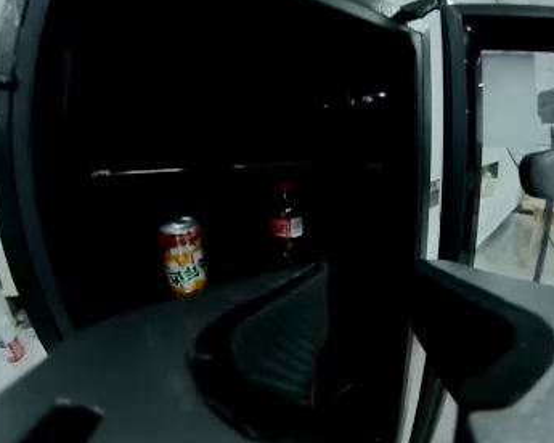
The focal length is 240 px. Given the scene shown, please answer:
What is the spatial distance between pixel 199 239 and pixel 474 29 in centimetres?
44.4

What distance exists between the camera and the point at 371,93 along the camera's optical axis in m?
0.241

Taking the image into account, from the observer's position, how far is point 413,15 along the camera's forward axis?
170 mm

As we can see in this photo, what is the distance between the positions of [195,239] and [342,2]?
0.352m

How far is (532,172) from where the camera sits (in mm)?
73

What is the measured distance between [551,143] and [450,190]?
5.43 inches

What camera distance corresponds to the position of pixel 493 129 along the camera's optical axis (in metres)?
0.174

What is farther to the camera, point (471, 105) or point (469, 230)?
point (469, 230)

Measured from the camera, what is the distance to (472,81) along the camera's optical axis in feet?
0.516

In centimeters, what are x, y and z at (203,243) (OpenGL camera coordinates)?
(-11.0, -3.4, -38.9)

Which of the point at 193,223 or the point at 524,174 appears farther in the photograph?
the point at 193,223

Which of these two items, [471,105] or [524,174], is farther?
[471,105]

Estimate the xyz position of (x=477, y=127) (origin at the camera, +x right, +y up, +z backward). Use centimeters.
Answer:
(20.1, 8.7, -17.6)

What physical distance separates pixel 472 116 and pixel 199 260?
0.406 meters

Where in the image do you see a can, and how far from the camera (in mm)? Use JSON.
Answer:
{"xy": [182, 254], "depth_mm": 367}

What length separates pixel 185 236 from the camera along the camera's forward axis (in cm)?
36.5

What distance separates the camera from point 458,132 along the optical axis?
174 millimetres

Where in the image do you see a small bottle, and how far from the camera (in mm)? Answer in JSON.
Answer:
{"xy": [286, 219], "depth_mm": 418}

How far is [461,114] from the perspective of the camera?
0.167 metres
